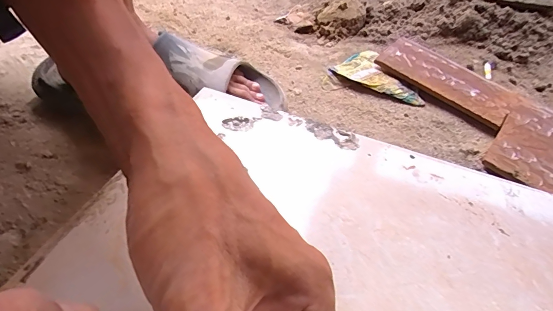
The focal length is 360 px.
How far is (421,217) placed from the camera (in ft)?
0.920

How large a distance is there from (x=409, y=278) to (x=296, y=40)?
46.6cm

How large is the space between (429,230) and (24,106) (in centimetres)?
47.6

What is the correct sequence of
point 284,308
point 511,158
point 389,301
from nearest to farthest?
point 284,308 → point 389,301 → point 511,158

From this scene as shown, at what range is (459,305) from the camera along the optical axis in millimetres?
229

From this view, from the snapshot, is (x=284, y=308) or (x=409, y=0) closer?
(x=284, y=308)

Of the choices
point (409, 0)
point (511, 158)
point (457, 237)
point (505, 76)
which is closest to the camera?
point (457, 237)

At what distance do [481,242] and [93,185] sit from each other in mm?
359

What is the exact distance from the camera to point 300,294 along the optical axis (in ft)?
0.491

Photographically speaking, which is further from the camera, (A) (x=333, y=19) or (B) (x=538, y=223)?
(A) (x=333, y=19)

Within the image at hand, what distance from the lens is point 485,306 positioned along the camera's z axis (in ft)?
0.751

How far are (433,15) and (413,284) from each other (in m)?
0.527

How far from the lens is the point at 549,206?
0.290 metres

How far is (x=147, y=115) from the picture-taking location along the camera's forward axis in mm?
153

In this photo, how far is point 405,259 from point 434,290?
0.087 ft

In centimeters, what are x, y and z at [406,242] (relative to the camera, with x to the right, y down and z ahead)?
(9.5, 6.4, 26.3)

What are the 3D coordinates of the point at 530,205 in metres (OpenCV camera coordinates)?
(0.207, 0.041, 0.289)

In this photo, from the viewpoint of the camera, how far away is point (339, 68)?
20.27 inches

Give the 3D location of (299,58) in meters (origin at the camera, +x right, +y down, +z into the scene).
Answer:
(0.034, -0.147, 0.550)

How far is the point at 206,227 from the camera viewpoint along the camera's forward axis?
0.135m

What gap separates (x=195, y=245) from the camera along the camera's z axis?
13.1 centimetres

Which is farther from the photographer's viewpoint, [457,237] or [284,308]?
[457,237]
